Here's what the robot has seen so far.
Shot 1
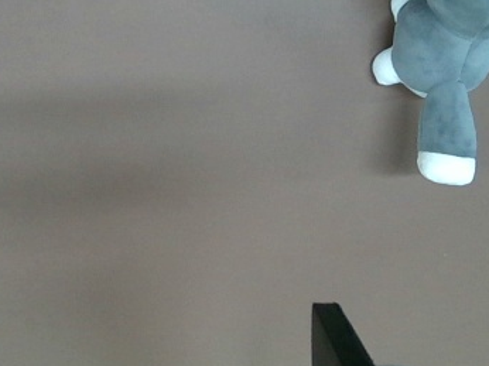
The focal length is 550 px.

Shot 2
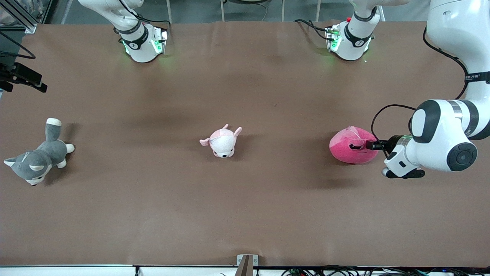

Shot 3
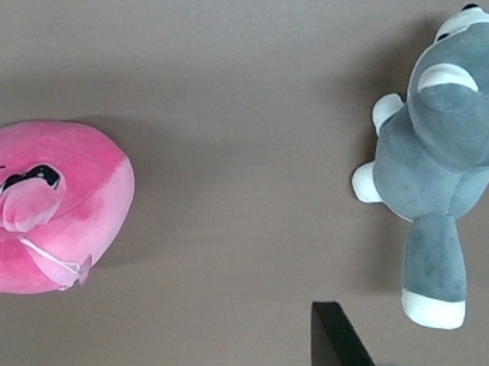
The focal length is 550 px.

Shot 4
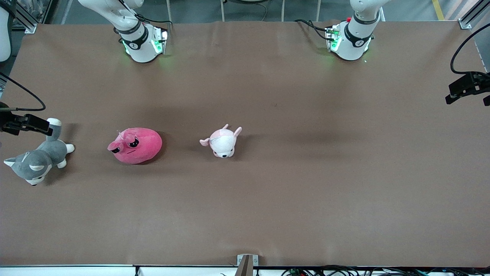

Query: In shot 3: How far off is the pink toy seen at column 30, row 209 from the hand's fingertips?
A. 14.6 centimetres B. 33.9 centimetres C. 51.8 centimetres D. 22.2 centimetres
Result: D
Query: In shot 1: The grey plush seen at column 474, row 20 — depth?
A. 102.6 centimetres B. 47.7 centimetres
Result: B
